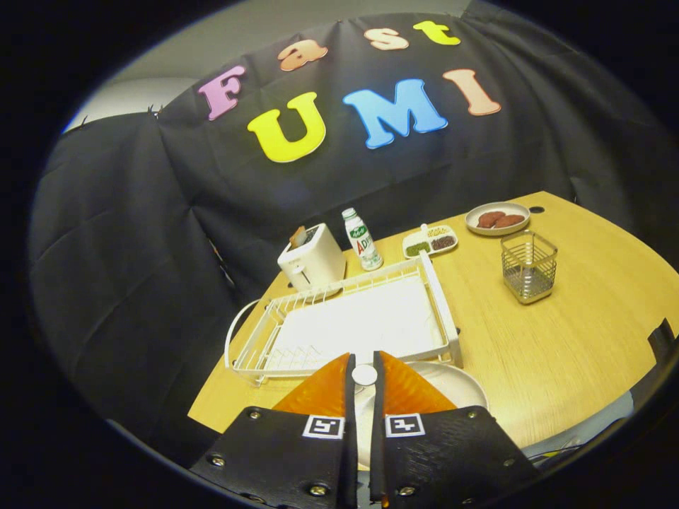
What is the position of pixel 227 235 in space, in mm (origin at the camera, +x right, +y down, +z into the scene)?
(-548, -108, 1034)

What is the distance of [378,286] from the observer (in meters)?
0.550

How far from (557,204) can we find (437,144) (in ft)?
1.687

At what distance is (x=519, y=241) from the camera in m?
0.426

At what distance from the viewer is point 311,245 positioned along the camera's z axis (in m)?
0.572

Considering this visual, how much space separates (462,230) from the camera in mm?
625

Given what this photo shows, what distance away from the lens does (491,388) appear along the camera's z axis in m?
0.179

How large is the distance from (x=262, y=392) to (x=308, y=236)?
49.0 centimetres

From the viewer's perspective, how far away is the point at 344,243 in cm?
97.9

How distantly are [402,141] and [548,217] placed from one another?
602mm

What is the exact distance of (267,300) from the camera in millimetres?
798

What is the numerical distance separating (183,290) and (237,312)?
335mm

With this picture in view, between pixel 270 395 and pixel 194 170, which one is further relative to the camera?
pixel 194 170

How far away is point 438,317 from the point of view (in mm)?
349

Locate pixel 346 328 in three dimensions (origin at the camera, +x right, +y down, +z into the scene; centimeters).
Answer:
(1.1, 16.8, 44.0)

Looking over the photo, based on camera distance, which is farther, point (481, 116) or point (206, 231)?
point (206, 231)

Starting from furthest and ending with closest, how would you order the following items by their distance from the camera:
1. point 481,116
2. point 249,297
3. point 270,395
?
point 249,297, point 481,116, point 270,395

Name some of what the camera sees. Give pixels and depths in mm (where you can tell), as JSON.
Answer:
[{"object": "square metal wire basket", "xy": [530, 266]}, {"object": "green-and-red label", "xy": [361, 239], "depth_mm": 603}, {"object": "spoon", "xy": [364, 375]}, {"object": "light wooden table", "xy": [546, 353], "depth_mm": 170}, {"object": "white wire dish rack", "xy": [348, 326]}, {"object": "round white ceramic plate", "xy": [454, 384], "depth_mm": 199}]
